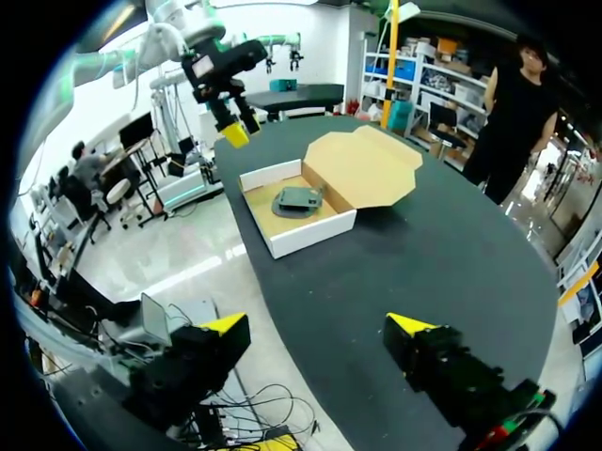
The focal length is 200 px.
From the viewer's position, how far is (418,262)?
288 mm

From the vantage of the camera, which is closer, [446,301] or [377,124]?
[446,301]

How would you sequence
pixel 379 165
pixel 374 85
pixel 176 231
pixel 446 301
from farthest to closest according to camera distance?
pixel 374 85 > pixel 176 231 > pixel 379 165 > pixel 446 301

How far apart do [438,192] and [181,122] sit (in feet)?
10.78

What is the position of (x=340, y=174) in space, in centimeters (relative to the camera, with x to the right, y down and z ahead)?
(4.9, -12.8, 36.2)

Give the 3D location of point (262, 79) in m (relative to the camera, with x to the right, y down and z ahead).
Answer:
(-0.806, -2.520, 2.218)

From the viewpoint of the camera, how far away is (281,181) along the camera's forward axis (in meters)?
0.42

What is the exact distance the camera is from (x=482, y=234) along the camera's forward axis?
33.6 cm

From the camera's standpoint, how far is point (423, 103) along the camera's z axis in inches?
77.87

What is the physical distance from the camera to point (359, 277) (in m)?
0.27

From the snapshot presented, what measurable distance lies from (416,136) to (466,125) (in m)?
0.96

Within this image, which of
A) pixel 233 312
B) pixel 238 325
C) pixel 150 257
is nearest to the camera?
pixel 238 325

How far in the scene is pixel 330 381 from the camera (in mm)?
182

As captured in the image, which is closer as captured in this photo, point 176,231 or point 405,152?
point 405,152

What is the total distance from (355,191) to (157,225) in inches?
73.44

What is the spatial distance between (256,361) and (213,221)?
1103 mm

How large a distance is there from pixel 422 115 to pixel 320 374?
131.10 inches

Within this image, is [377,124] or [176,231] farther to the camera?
[377,124]

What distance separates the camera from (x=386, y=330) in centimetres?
9.9

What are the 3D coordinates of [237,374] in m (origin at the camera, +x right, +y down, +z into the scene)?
(-0.362, 0.625, 0.718)

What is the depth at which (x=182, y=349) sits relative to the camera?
0.06 m

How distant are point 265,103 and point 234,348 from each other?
1515mm

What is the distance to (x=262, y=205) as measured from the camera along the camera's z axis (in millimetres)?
367
